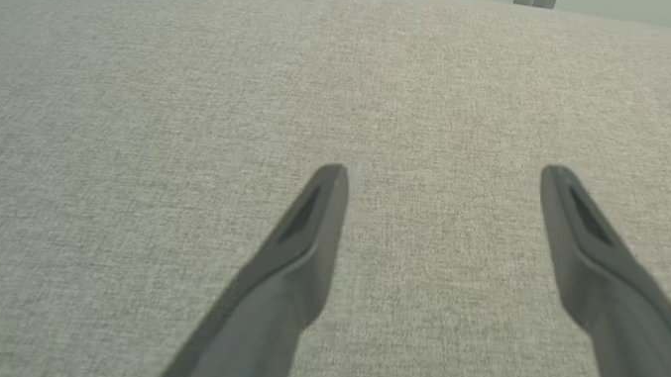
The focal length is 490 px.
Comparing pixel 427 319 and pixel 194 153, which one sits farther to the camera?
pixel 194 153

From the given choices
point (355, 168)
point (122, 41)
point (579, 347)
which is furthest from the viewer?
point (122, 41)

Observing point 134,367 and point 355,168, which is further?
point 355,168

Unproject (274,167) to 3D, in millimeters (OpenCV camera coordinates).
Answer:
(-26, -9, 220)

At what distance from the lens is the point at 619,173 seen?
218 mm

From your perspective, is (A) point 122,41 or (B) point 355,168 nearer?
(B) point 355,168

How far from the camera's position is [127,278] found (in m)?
0.183

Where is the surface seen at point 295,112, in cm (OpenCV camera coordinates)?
(-1.9, -3.8, 24.7)

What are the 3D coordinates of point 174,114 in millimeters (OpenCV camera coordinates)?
(-74, -35, 244)

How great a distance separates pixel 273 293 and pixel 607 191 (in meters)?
0.187

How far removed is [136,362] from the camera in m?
0.164

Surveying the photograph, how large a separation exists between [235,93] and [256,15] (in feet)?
0.298

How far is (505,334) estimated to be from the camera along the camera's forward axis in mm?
166

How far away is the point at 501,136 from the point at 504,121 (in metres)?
0.014

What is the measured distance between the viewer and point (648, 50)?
1.029ft

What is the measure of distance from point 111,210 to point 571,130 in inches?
8.49

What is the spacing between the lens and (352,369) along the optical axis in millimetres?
161

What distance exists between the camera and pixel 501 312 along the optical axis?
6.74 inches

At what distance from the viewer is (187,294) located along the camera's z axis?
0.586 feet

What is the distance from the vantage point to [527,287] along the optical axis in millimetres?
177

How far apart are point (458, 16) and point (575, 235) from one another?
29.2cm

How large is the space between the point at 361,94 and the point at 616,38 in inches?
8.48

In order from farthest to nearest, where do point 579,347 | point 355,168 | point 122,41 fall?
1. point 122,41
2. point 355,168
3. point 579,347
